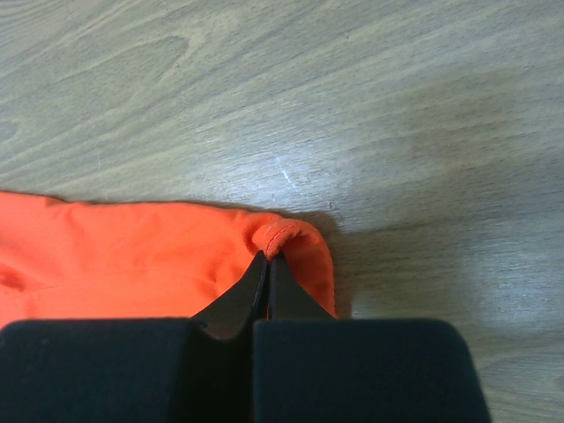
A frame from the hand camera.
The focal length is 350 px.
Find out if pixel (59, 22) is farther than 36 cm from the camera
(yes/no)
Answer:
no
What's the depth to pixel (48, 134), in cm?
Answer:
21.9 cm or so.
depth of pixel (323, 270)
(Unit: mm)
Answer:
Looks like 148 mm.
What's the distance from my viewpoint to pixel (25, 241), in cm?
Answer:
That's 23.4 cm.
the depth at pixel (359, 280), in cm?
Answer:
14.7 cm.
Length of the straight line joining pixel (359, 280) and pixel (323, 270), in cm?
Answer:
Straight line: 1.5 cm.
